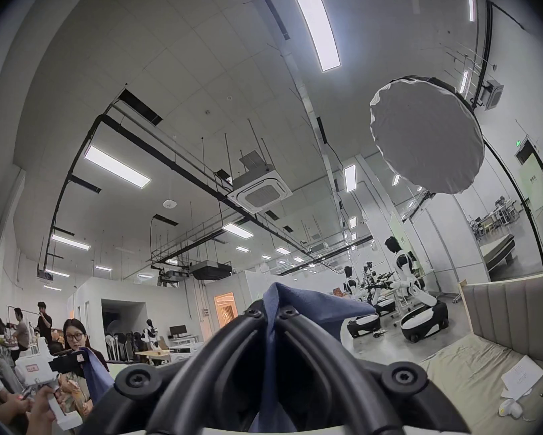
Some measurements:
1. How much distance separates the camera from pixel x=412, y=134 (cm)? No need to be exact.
90cm
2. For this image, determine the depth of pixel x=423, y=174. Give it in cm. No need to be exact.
104cm
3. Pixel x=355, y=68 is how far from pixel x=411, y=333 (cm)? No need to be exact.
551cm
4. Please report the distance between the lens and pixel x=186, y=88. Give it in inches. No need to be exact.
124in
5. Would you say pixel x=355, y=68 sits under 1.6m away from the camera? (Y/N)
N
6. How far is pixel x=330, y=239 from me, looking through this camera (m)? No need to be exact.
9.63m
